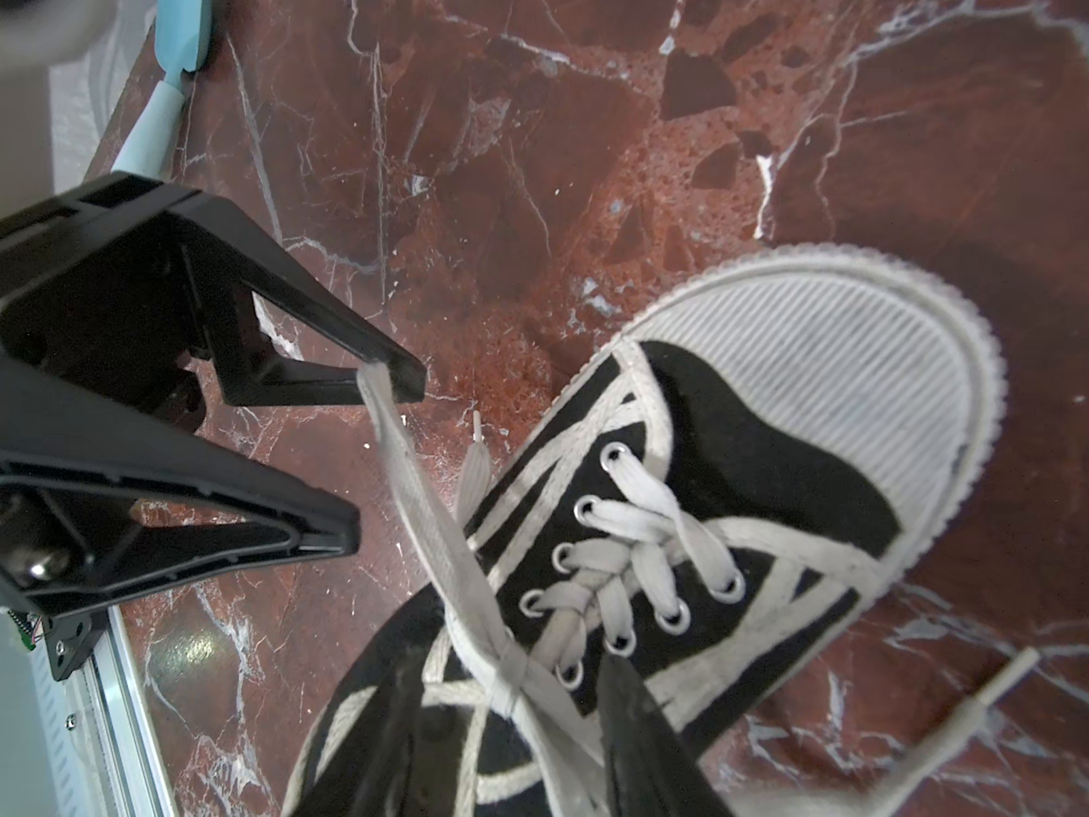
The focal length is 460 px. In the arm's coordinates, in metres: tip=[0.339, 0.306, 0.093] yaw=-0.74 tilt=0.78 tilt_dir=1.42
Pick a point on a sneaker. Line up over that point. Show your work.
Sneaker: at (759, 452)
Where the gripper would land: (533, 650)
Offset right in the image ≈ 0.051 m
Offset up in the image ≈ 0.044 m
Image right, in the arm's axes = (cos(yaw), sin(yaw)) = (cos(-0.74), sin(-0.74)) = (0.738, -0.674)
Image up, in the arm's axes = (-sin(yaw), cos(yaw)) = (0.674, 0.738)
Move = offset right * image right + offset up * image up = 0.051 * (0.738, -0.674) + 0.044 * (0.674, 0.738) = (0.067, -0.002) m
New position = tip + move = (0.339, 0.306) + (0.067, -0.002) = (0.406, 0.304) m
Length of the move = sqrt(0.067^2 + (-0.002)^2) = 0.067 m
Lined up before the move (within 0.02 m)? 0.067 >= 0.02, so no
